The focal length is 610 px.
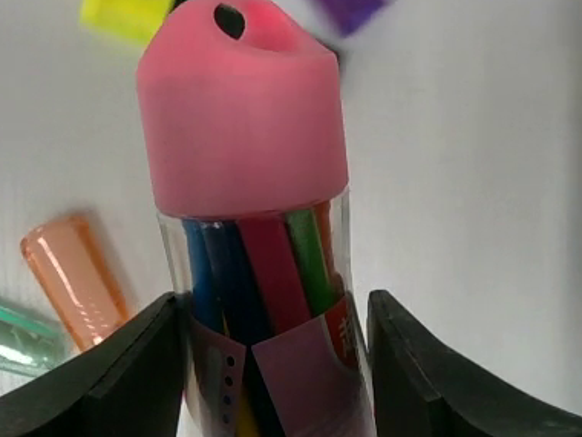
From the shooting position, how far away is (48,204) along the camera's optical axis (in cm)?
24.9

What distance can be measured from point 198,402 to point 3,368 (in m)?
0.148

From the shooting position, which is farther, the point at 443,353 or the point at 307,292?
the point at 307,292

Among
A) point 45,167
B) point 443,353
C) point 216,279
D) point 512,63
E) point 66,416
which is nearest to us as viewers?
point 66,416

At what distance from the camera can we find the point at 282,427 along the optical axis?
129 mm

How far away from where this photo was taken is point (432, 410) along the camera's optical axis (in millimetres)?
76

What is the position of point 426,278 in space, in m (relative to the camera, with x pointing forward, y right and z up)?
(0.276, 0.062, -0.027)

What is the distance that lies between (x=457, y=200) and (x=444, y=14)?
0.272 ft

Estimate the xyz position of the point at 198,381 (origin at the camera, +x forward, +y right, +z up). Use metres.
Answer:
(0.133, -0.020, -0.036)

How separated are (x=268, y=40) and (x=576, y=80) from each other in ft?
0.702

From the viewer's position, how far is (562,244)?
0.286 meters

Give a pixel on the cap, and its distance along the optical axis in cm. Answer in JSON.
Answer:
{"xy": [247, 100], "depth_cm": 11.2}

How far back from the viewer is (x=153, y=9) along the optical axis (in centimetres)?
23.6

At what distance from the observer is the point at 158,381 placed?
4.36 inches

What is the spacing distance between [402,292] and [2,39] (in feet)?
0.652

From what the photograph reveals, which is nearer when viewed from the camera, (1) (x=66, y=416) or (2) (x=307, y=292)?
(1) (x=66, y=416)

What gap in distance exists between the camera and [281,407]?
0.127 metres

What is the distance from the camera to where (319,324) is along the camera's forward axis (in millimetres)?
127
